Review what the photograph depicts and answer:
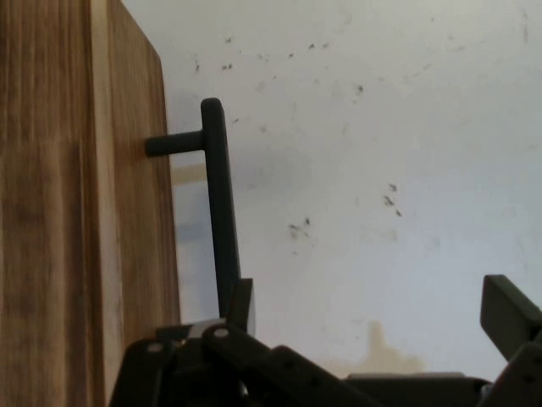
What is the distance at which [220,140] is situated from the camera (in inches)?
13.60

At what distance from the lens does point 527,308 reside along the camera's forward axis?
14.3 centimetres

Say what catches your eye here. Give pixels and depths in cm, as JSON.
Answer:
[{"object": "handle", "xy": [218, 213], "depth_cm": 33.0}]

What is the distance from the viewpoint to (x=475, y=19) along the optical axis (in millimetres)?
409

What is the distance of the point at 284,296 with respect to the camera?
15.23 inches

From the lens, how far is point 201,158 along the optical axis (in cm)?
42.1

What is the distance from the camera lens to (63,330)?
0.857 ft

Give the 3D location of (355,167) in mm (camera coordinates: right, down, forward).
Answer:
(65, -28, 398)

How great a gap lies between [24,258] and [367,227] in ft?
0.764

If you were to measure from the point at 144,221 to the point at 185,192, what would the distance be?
8.4cm

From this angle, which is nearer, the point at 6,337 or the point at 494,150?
the point at 6,337

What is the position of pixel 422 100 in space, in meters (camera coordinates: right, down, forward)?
(0.117, -0.080, 0.401)

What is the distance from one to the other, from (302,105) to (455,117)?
0.118 metres

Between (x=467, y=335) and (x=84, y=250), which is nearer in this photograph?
(x=84, y=250)

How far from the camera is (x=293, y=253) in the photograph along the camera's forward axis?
39.2 centimetres

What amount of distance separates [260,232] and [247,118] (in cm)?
9.6

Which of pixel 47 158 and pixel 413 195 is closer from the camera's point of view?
pixel 47 158

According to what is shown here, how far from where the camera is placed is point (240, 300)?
0.156 metres
